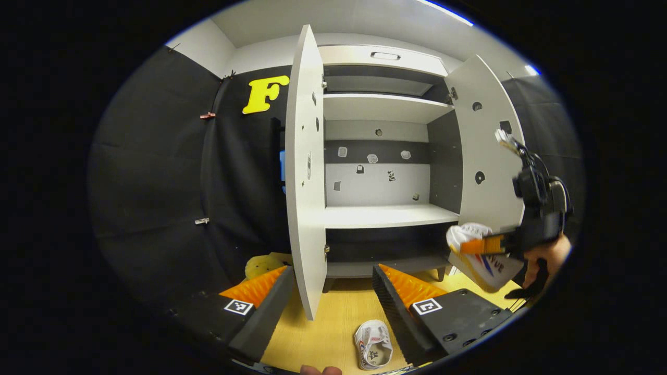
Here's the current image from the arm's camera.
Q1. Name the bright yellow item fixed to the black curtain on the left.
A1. It is a letter F.

Q2. Compared to point 337,307, how much farther from the lens is point 251,72? Give it in centimeters. Leave out the unit.
A2. 41.3

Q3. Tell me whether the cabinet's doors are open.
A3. Yes, they are open.

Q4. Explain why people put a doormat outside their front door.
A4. It lets people wipe dirt and moisture off their shoes before they go inside.

Q5. Hey, which is nearer the camera, point 336,72 or the shoe cabinet at 382,156?
A5. point 336,72

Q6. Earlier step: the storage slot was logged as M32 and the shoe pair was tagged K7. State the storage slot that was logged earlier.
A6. M32

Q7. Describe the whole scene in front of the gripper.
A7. A white and grey cabinet stands with its doors open, showing mostly empty shelves with small stickers on the back panel. Black fabric hangs on both sides, and a white shoe rests on the yellowish surface below. On the right, another gripper with a hand beside it is by a second white shoe.

